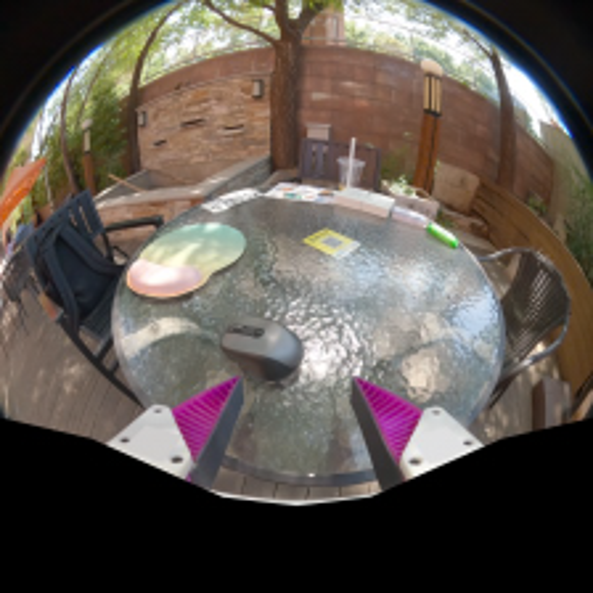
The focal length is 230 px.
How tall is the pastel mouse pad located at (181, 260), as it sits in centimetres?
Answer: 3 cm.
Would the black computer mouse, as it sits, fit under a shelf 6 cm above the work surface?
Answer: Yep.
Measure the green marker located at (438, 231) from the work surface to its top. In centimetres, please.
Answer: 2 cm.
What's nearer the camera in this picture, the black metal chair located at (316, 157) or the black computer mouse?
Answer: The black computer mouse.
